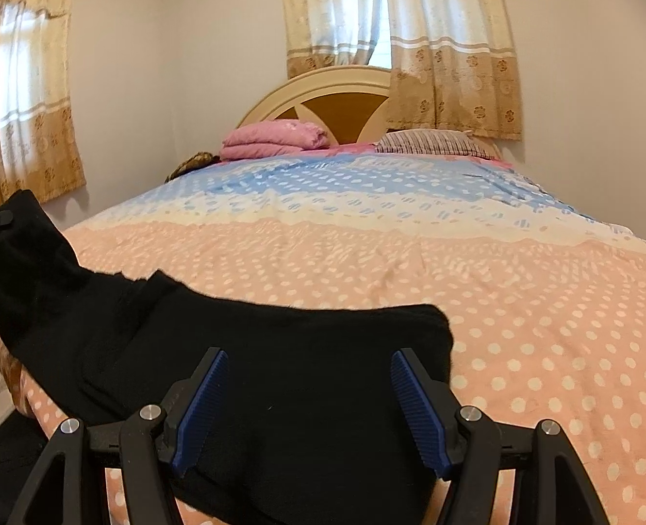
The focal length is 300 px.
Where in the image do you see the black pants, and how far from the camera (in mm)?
(286, 377), 145 mm

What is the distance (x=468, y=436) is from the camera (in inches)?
2.45

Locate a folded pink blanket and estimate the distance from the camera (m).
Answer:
[276,136], 1.512 m

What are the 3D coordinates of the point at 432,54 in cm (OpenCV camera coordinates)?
(66.4, -123.3, 136.8)

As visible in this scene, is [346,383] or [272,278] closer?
[346,383]

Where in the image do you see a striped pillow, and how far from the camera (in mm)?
(431, 142), 1387 mm

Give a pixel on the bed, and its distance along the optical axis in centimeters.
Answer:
[499,279], 25.4 centimeters

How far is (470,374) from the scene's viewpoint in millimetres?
159

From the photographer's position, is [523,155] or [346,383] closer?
[346,383]

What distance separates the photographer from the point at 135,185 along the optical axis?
1.823 meters

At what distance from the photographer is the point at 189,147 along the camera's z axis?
215.5 centimetres

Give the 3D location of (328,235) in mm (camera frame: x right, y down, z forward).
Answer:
(8, -37, 409)

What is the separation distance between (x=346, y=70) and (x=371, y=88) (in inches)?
7.79

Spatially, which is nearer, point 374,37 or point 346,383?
point 346,383

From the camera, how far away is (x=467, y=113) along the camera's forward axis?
1.470 meters

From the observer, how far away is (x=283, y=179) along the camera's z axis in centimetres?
85.3

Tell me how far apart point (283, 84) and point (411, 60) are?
2.773 ft

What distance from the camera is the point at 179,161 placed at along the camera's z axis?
7.284 feet

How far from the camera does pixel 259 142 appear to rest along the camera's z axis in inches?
60.38

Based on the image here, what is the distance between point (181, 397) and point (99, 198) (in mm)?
2095

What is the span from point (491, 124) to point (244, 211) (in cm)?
164.1
